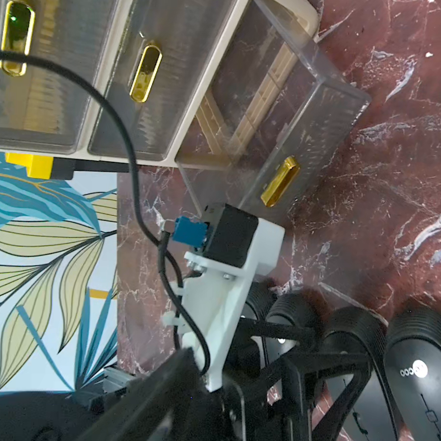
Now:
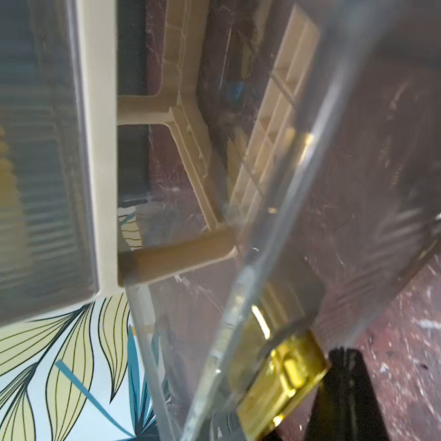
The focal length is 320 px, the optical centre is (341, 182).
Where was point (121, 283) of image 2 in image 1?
[175, 159]
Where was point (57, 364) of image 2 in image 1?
[17, 308]
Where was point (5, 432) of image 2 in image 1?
out of view
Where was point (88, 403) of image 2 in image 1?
[38, 349]
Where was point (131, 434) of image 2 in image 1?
[71, 387]
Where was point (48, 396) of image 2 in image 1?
[4, 335]
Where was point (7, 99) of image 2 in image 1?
[193, 51]
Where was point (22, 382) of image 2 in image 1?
out of view
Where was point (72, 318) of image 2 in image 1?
[40, 270]
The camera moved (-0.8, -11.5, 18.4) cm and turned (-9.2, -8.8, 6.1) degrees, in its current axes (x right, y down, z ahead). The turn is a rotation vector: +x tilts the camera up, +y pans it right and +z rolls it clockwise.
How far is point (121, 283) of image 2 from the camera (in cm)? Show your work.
Same point in image 1: (175, 159)
Lens distortion: small, but non-square pixels can throw off triangulation
Estimated depth ≈ 17.5 cm
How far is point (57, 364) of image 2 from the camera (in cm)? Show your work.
Same point in image 1: (17, 308)
Lens distortion: small, but non-square pixels can throw off triangulation
Estimated depth ≈ 54.9 cm
